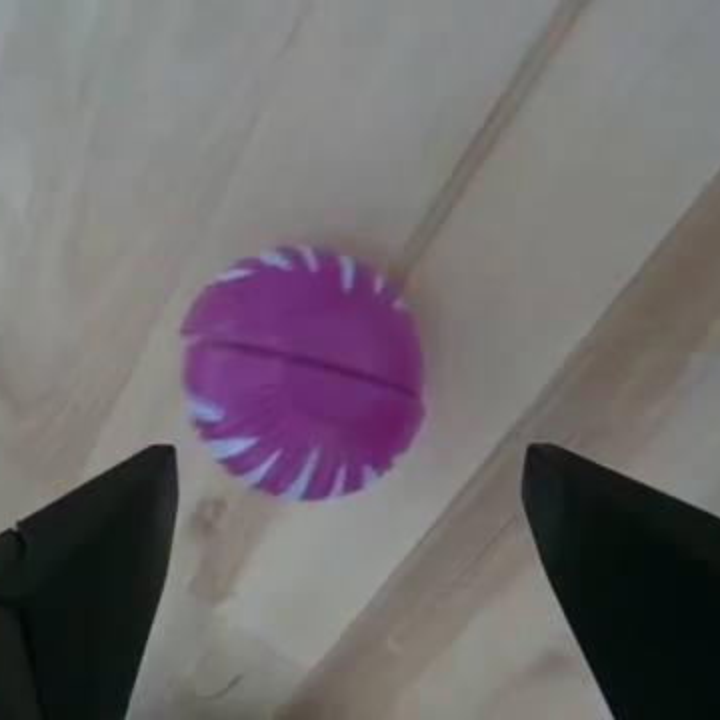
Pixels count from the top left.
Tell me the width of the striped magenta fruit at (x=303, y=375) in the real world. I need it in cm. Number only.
5.1
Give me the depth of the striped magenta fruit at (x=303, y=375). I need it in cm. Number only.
12.8
